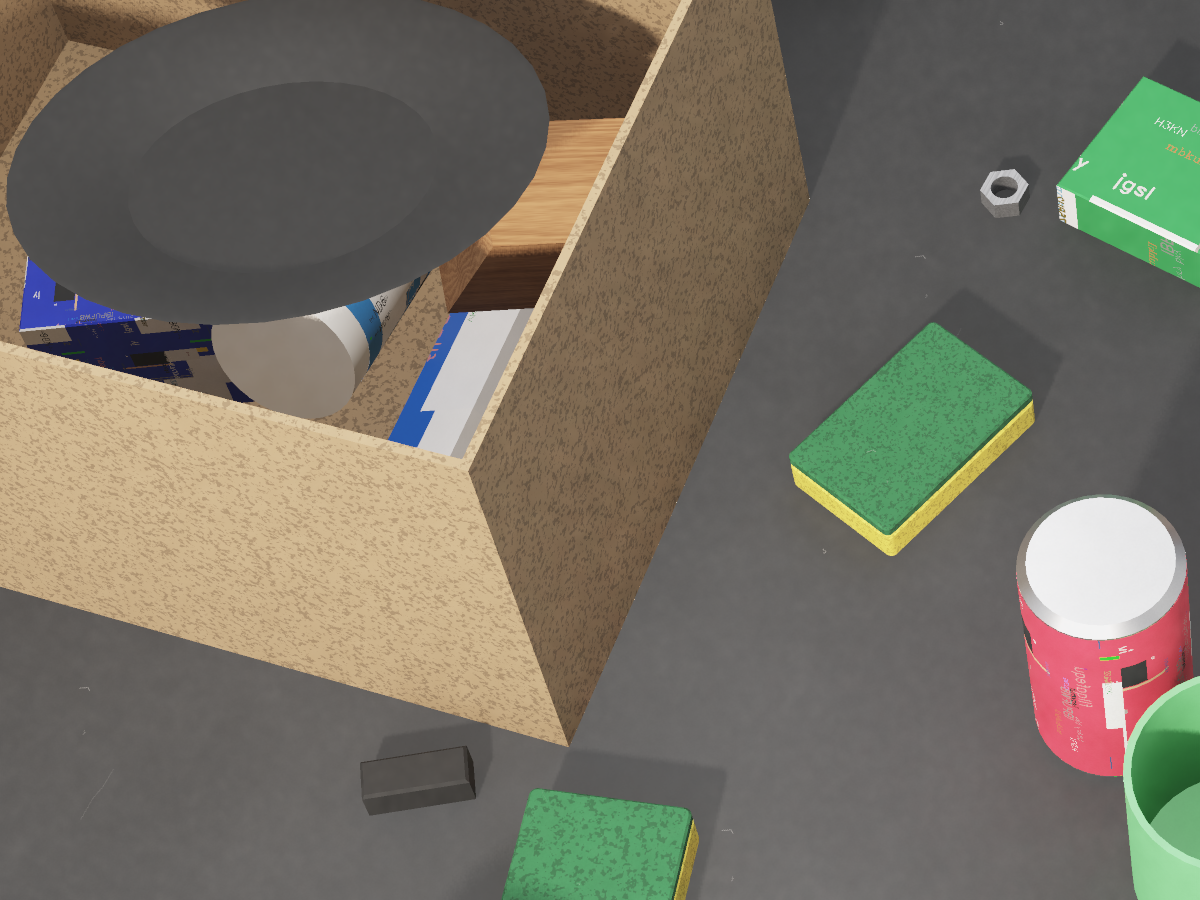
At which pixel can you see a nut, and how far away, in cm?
(1005, 183), 163.8 cm

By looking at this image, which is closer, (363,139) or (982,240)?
(363,139)

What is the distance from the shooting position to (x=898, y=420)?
1.554 m

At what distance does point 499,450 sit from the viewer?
4.474ft

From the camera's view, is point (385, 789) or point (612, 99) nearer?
point (385, 789)

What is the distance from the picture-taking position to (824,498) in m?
1.555

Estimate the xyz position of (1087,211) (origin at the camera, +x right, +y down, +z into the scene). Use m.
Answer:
(0.219, -0.107, 1.605)

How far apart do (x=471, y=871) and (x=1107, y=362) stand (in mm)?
363

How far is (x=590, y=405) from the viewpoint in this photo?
144.6 centimetres

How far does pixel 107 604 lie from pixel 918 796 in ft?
1.226

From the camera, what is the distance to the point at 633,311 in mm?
1468

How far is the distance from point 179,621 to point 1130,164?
471mm

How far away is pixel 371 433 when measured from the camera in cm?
162.3

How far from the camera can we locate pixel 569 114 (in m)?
1.666

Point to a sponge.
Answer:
(912,438)

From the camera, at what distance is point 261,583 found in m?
1.500

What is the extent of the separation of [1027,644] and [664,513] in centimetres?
20.9

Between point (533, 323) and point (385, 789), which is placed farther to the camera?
point (385, 789)

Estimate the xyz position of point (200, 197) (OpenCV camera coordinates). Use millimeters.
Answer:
(-168, -106, 1497)
